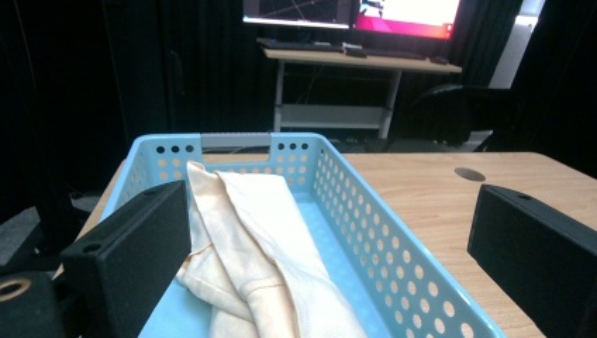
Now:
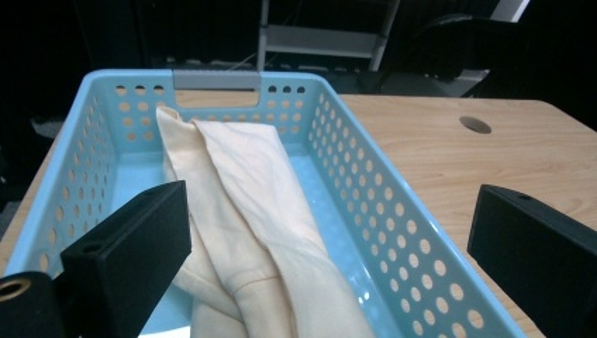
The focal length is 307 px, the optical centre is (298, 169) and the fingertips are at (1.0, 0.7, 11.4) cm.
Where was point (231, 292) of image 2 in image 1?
[244, 297]
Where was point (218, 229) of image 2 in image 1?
[234, 252]
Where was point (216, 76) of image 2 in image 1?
[234, 137]
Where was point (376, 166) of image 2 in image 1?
[374, 209]
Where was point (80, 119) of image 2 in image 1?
[129, 173]
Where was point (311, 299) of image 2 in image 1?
[311, 302]
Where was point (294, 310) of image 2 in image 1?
[296, 309]
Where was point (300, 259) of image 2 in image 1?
[303, 275]
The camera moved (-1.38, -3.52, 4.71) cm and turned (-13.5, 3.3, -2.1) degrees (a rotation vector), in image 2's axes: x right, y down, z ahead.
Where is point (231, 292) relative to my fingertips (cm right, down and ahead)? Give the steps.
Same point in image 1: (244, 297)
Lens distortion: small
With the camera's turn undone = (244, 297) rotated by (13.5, -3.3, 2.1) degrees = (226, 217)
Disparity in y = 217 - 292 = -75 px
Pixels from centre = 217 - 169 = 48 px
Depth = (focal length * move down - pixels from centre * move ahead) / disparity = (307 * (-3.52) - 48 * 4.71) / (-75) = (-1080.64 - 226.08) / (-75) = -1306.72 / (-75) = 17.4 cm
Right of the camera = (x - centre x) * depth / focal length = (231 - 298) * 17.4 / 307 = -3.8 cm
Down from the camera = (y - centre y) * depth / focal length = (292 - 169) * 17.4 / 307 = 7.0 cm
From the fingertips = (right, down, depth) - fingertips = (-3.8, 7.0, 17.4) - (1.0, 0.7, 11.4) = (-4.8, 6.3, 6.0) cm
Between the fingers? no
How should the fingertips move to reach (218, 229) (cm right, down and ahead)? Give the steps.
Same point in image 1: (234, 252)
Lens distortion: small
With the camera's turn undone = (234, 252) rotated by (13.5, -3.3, 2.1) degrees = (216, 176)
Disparity in y = 176 - 229 = -53 px
Pixels from centre = 176 - 169 = 7 px
Depth = (focal length * move down - pixels from centre * move ahead) / disparity = (307 * (-3.52) - 7 * 4.71) / (-53) = (-1080.64 - 32.97) / (-53) = -1113.61 / (-53) = 21.0 cm
Right of the camera = (x - centre x) * depth / focal length = (218 - 298) * 21.0 / 307 = -5.5 cm
Down from the camera = (y - centre y) * depth / focal length = (229 - 169) * 21.0 / 307 = 4.1 cm
From the fingertips = (right, down, depth) - fingertips = (-5.5, 4.1, 21.0) - (1.0, 0.7, 11.4) = (-6.5, 3.4, 9.6) cm
Between the fingers? no
